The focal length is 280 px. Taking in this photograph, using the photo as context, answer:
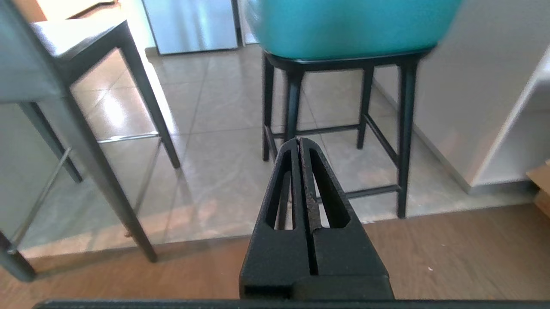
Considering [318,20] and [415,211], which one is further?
[415,211]

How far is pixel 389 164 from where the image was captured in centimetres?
107.5

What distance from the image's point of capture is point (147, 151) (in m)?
1.21

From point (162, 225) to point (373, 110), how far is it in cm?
108.4

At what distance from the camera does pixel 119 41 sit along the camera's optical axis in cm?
70.7

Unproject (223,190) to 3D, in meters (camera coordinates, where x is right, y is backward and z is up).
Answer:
(-0.194, -1.009, -0.130)

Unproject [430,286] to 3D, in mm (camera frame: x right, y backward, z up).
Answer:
(396, -706, -340)

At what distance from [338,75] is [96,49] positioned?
1385 millimetres

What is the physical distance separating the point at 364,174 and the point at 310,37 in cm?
67.9

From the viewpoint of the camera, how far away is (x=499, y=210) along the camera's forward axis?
875 millimetres

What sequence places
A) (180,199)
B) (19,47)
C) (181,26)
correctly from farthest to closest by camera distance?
(181,26)
(180,199)
(19,47)

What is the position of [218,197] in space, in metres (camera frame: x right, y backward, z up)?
(-0.209, -0.984, -0.152)

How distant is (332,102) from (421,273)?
950mm

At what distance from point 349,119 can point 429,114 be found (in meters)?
0.40

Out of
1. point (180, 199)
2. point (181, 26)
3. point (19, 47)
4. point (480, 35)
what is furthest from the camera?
point (181, 26)

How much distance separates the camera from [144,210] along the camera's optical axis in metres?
0.95

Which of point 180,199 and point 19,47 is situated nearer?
point 19,47

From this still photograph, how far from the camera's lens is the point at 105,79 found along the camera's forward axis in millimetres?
1823

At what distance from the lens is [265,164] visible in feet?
3.64

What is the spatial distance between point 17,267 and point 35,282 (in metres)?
0.07

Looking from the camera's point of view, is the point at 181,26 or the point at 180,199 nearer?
the point at 180,199

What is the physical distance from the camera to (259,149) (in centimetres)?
118.0

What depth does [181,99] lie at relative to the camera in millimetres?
1565
